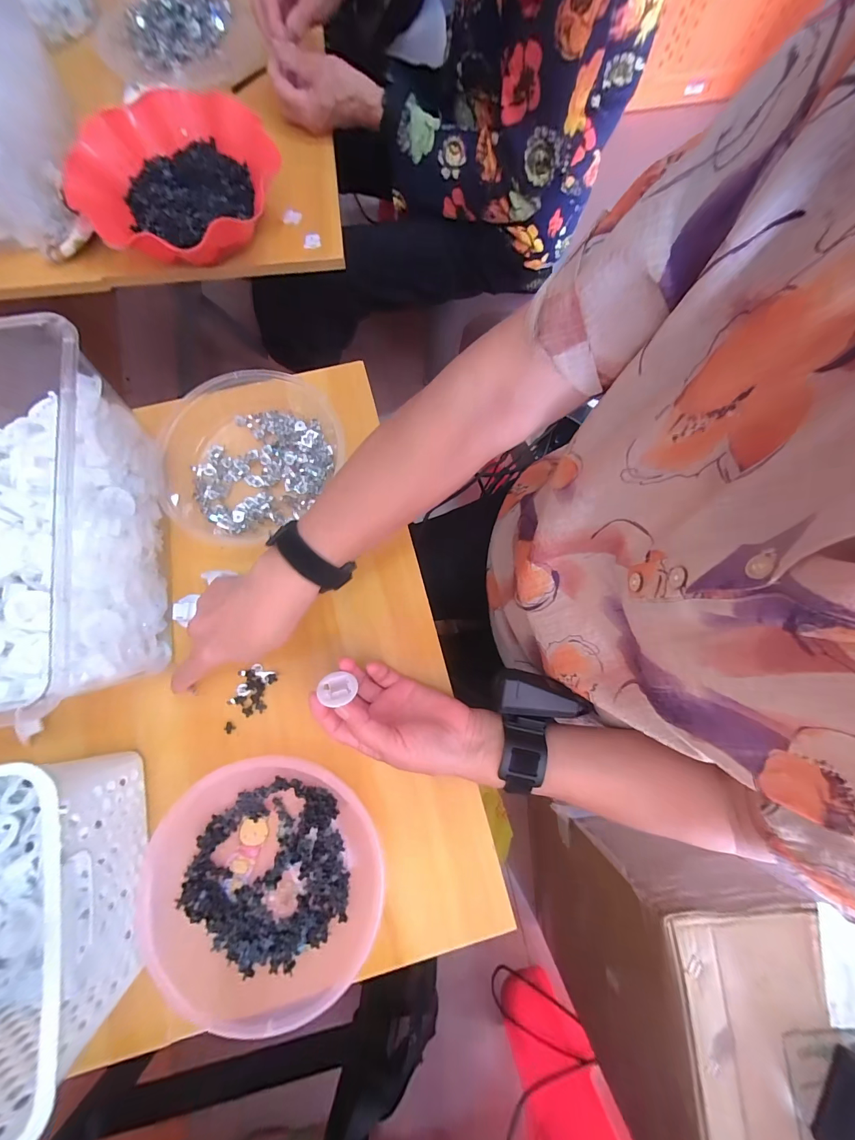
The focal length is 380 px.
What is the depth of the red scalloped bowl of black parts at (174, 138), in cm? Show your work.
Edges: (64, 168), (280, 168)
Physical span: about 25.8 cm
Span in pixels = 280 - 64 = 216 px
Depth = focal length * physical span / span in pixels = 380 * 25.8 / 216 = 45.4 cm
